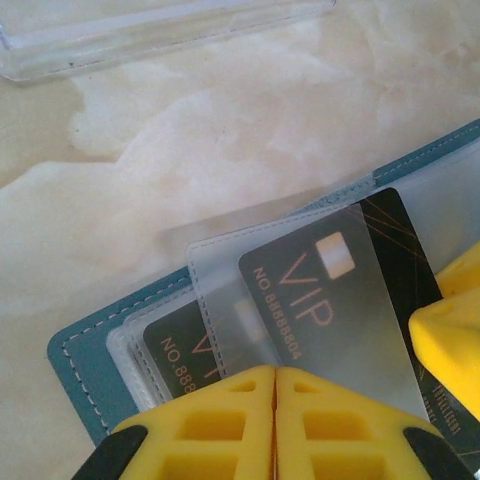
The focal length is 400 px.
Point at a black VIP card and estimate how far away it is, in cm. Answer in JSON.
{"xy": [176, 340], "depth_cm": 9.0}
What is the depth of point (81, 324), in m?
0.091
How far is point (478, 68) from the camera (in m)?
0.158
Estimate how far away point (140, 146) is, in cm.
10.3
